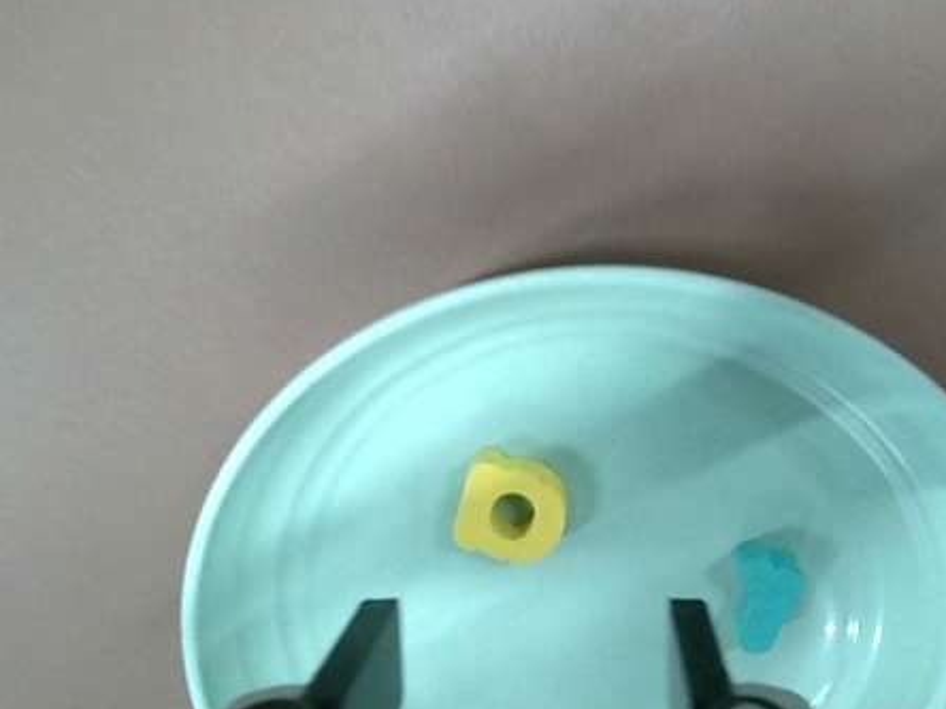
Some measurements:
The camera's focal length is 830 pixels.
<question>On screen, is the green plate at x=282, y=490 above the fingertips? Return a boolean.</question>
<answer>True</answer>
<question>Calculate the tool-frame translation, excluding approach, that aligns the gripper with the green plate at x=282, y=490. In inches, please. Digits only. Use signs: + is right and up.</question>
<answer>-2.3, 0.9</answer>
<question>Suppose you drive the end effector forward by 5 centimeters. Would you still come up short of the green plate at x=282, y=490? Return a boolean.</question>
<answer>False</answer>
